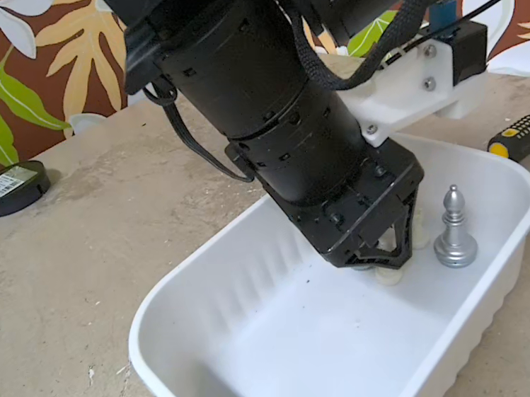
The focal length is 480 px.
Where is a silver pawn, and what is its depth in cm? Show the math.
Position in the image: (456, 248)
Opposite edges: (443, 202), (461, 266)
Apparent size = sqrt((461 - 443)^2 + (266 - 202)^2) = 66 px
Real size ≈ 4.4 cm
Distance = focal length * real size / apparent size = 480 * 4.4 / 66 = 32.0 cm
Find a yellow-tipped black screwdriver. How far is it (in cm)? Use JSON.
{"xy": [522, 135], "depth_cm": 40.8}
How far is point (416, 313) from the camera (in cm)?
31.3
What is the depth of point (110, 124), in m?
0.696
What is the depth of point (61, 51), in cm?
70.1
